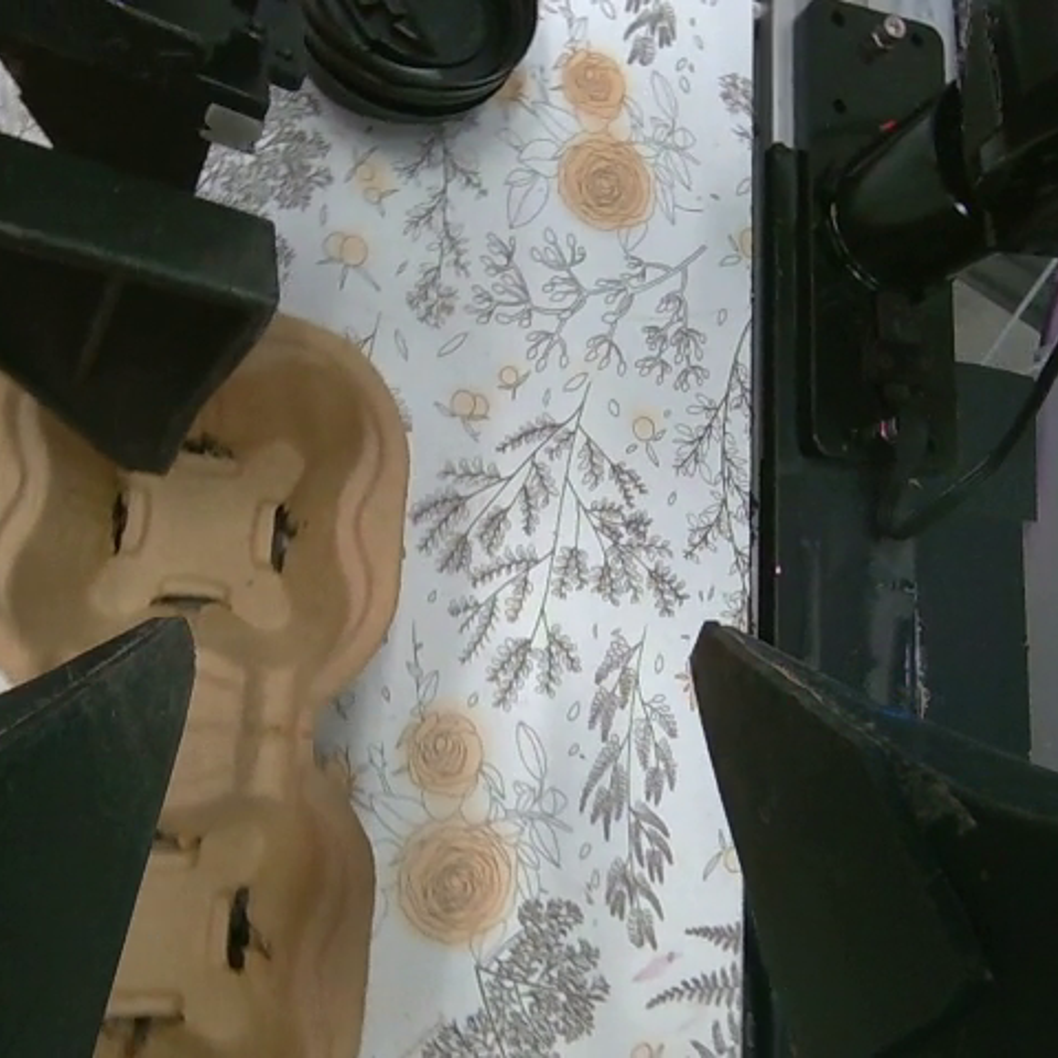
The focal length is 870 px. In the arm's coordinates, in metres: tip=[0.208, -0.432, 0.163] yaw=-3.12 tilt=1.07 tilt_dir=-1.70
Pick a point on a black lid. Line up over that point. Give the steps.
Black lid: pixel (415, 47)
Spot straight below the gripper: (374, 655)
Error right in the picture: about 0.016 m
Error up in the picture: about 0.204 m
Picture right, in the arm's axes = (cos(yaw), sin(yaw)) = (cos(-3.12), sin(-3.12)) = (-1.000, -0.022)
Picture up, in the arm's axes = (-sin(yaw), cos(yaw)) = (0.022, -1.000)
Move = error right * picture right + error up * picture up = 0.016 * (-1.000, -0.022) + 0.204 * (0.022, -1.000) = (-0.012, -0.204) m
Goal = tip + move = (0.208, -0.432) + (-0.012, -0.204) = (0.196, -0.636) m
Length of the move = sqrt((-0.012)^2 + (-0.204)^2) = 0.204 m
Lined up before moving (within 0.02 m)? 0.204 >= 0.02, so no
